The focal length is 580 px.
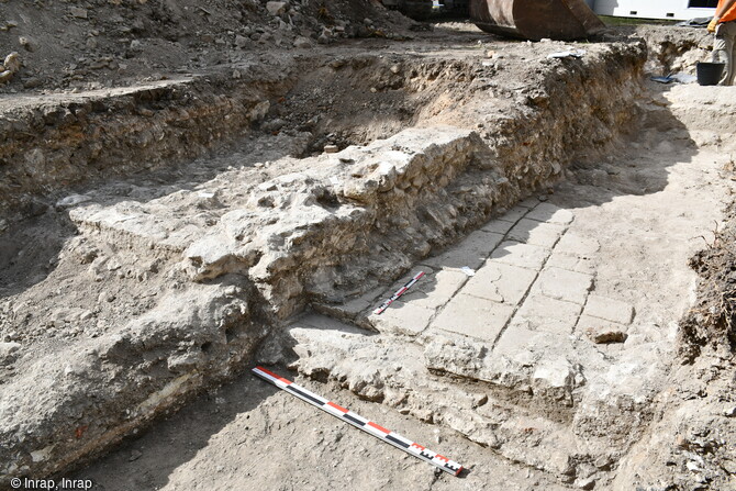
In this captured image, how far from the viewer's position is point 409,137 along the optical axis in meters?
5.18

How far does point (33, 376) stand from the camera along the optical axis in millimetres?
3057

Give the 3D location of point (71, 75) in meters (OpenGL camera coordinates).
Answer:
(-3.09, 1.77, -6.05)

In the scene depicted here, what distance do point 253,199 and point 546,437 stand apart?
255 cm

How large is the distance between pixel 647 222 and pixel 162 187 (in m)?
4.30

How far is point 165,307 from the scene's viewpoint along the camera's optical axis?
3.57 m

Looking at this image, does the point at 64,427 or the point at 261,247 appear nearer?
the point at 64,427

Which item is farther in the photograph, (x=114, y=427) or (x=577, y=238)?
(x=577, y=238)

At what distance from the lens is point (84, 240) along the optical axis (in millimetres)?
4355

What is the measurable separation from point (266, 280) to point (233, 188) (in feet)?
5.65

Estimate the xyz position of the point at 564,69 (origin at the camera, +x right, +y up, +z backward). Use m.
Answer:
(2.17, 1.94, -6.41)

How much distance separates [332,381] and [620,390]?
155 centimetres

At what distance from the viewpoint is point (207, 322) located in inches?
135

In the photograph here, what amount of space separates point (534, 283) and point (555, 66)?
10.9ft

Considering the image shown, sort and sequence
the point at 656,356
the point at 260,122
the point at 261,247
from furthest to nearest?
1. the point at 260,122
2. the point at 261,247
3. the point at 656,356

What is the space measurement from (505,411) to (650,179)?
4.11 metres

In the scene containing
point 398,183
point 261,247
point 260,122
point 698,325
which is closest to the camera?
point 698,325

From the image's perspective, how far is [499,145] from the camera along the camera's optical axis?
18.0ft

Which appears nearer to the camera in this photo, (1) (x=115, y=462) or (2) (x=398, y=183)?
(1) (x=115, y=462)

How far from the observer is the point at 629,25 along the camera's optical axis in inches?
406

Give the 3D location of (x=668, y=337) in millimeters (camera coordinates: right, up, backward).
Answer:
(1733, -532, -3348)

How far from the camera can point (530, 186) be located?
5797 mm

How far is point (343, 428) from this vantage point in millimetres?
3131
